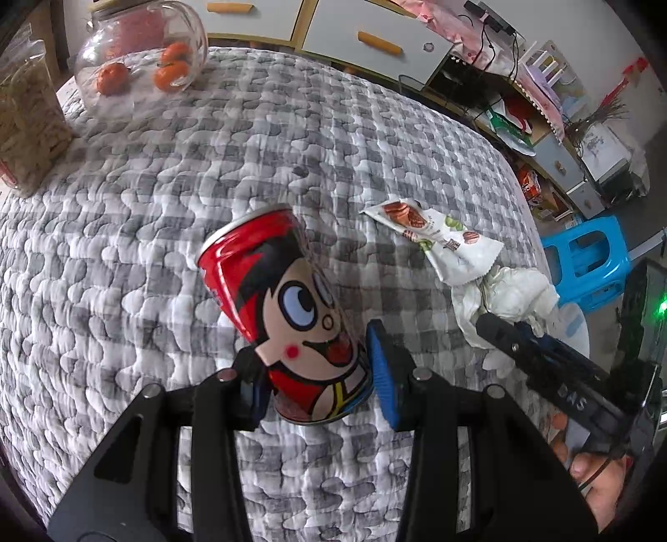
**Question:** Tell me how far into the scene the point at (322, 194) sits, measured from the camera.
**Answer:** 18.8 cm

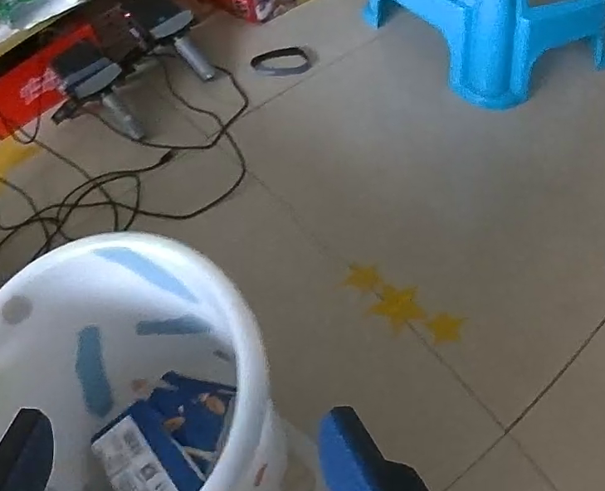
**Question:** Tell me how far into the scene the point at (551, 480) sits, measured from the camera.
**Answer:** 45.1 cm

